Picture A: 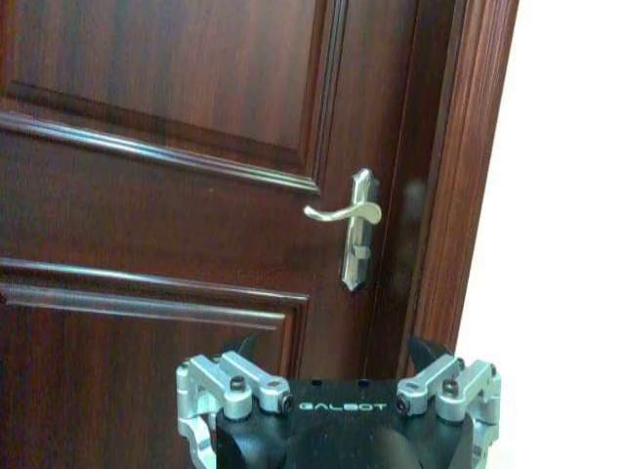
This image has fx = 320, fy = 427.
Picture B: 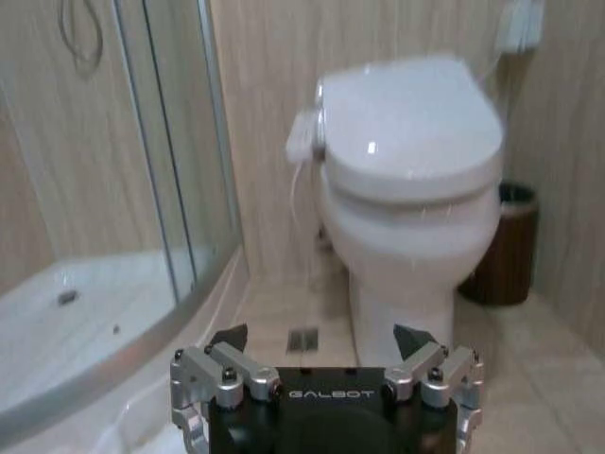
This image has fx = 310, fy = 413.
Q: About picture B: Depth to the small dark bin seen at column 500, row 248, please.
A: Approximately 903 mm.
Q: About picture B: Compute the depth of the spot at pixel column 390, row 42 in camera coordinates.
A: Looks like 1061 mm.
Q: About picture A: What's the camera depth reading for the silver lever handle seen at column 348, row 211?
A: Looks like 462 mm.
